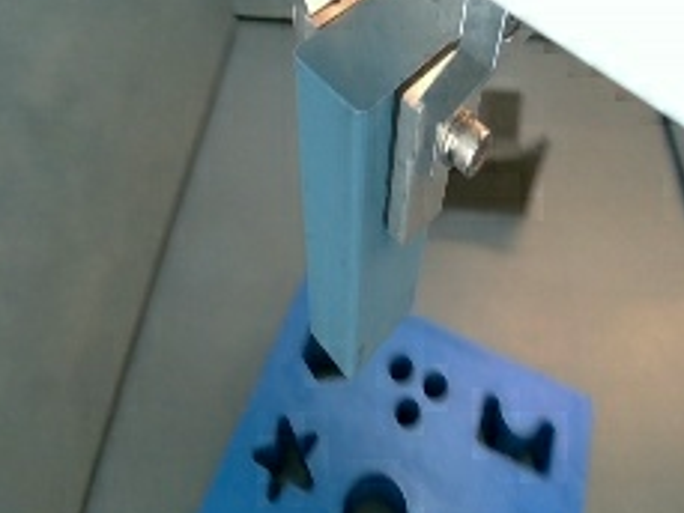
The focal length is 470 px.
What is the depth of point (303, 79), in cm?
12.3
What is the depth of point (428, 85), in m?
0.12
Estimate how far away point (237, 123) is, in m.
0.55
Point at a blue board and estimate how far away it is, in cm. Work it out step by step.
Location: (431, 496)
Endpoints: (218, 471), (580, 512)
Size in pixels = √((580 - 218)² + (512 - 471)²) = 364 px
Actual size ≈ 23.7 cm
Depth = focal length × actual size / size in pixels = 470 × 23.7 / 364 = 30.6 cm
